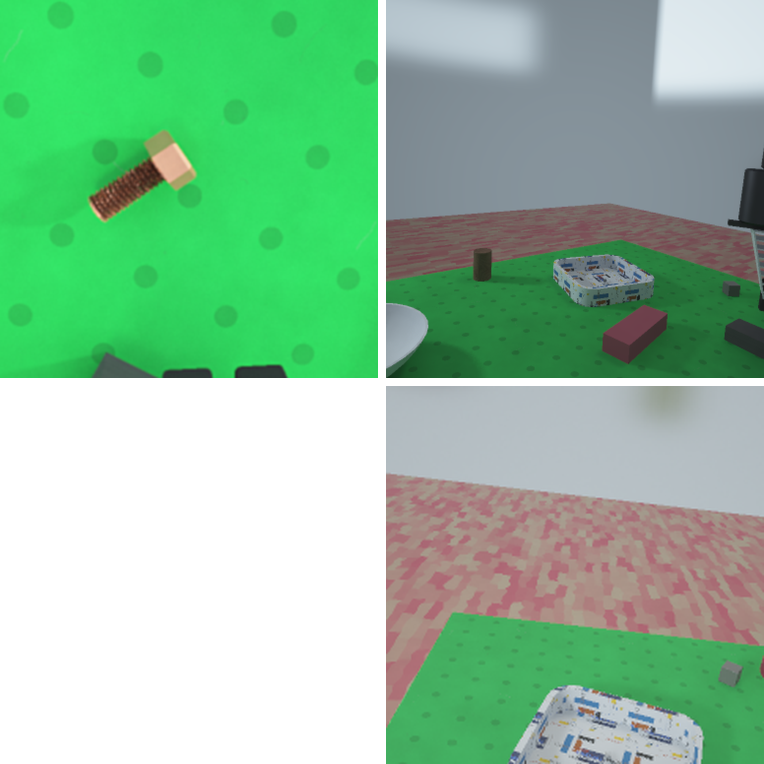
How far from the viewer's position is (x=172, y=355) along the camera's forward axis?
197mm

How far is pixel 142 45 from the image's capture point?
17.4 centimetres

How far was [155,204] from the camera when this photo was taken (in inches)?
7.27

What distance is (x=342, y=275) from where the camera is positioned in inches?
7.74

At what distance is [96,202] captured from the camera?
169mm

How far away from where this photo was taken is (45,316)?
189 mm

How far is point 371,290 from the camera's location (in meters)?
0.199
